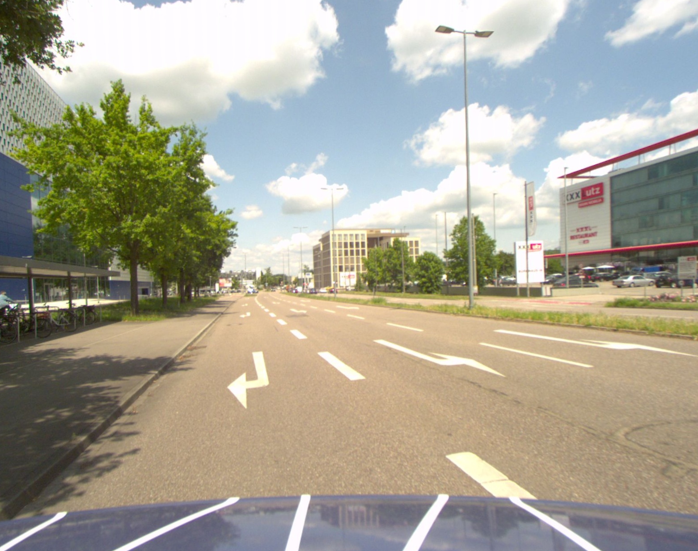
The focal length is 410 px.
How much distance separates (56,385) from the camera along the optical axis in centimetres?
683

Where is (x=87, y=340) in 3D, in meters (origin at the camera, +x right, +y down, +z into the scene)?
(-9.36, 2.31, 13.54)

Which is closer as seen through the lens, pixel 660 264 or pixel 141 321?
pixel 141 321

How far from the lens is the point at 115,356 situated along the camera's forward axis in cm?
1009

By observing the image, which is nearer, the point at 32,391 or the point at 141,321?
the point at 32,391

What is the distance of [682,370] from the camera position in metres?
6.89

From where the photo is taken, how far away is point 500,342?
10.4m

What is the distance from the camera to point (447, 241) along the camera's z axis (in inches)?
2276

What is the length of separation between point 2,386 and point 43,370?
57.4 inches

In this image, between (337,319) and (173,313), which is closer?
(337,319)

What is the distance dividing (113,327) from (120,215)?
9787 millimetres

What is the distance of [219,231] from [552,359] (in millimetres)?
23179

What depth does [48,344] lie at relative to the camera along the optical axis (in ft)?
40.6

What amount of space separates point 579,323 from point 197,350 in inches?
427

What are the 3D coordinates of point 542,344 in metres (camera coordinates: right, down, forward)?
(4.40, 1.61, 9.90)

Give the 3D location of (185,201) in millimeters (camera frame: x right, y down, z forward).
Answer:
(-11007, -4903, 26379)

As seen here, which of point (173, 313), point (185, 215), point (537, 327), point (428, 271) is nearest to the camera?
point (537, 327)

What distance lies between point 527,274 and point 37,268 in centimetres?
4237

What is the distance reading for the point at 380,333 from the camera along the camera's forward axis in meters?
13.5

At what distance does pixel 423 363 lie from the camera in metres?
8.19

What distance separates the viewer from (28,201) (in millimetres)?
41704

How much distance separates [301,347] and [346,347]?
4.72 ft

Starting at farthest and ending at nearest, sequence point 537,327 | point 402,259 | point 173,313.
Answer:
point 402,259
point 173,313
point 537,327
